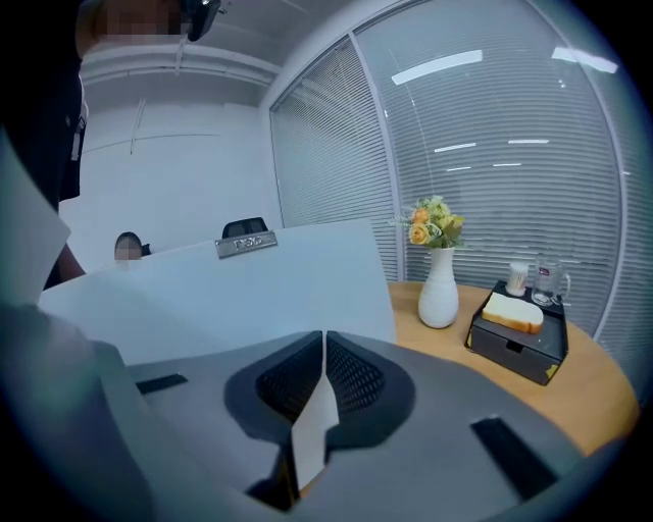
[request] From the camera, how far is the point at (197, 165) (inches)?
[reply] approximately 40.7 inches
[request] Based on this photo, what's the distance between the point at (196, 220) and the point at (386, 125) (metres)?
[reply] approximately 1.567 metres
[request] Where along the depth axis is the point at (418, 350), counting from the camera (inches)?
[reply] approximately 10.8 inches
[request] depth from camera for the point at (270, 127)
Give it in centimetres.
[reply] approximately 126.5 centimetres
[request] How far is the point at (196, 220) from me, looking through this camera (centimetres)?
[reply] approximately 110.0 centimetres
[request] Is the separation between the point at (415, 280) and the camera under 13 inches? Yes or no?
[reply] no
